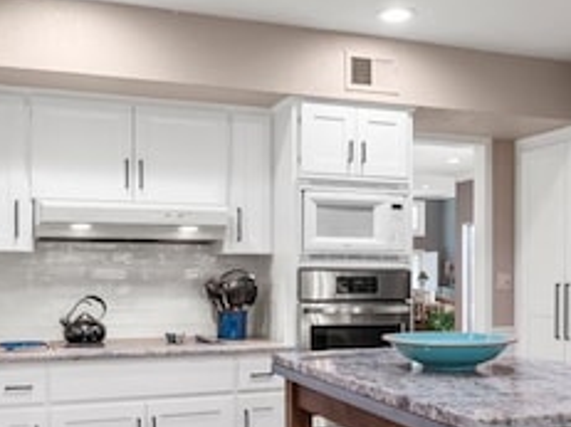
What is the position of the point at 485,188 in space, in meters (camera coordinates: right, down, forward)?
(1.35, -0.16, 5.06)

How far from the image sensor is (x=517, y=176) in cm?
506

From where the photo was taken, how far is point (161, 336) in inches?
167

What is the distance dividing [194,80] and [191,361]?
1.37 metres

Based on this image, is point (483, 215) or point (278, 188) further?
point (483, 215)

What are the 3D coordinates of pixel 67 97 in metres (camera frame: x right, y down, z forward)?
(-1.09, -0.57, 3.94)

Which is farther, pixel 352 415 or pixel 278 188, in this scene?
pixel 278 188

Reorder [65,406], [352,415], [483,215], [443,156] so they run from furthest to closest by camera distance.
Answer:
[443,156] > [483,215] > [65,406] > [352,415]

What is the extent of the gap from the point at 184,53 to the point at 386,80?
1094 millimetres

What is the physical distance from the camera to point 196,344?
12.7 ft

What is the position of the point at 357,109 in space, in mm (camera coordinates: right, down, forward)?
(389, -543, 4089)

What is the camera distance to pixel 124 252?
4268 mm

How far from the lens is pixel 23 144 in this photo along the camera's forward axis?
388 cm

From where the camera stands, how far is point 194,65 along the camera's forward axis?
3786mm

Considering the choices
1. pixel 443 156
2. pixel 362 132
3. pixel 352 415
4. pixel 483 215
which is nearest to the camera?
pixel 352 415

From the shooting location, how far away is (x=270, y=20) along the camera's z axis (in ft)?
12.8

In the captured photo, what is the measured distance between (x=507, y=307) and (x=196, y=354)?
2.39 m

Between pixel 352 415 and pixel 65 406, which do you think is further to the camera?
pixel 65 406

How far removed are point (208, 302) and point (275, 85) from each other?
4.27ft

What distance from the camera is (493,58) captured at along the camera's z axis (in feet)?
14.4

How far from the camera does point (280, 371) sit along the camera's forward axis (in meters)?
2.50

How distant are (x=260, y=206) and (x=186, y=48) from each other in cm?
93

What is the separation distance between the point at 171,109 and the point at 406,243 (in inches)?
57.0
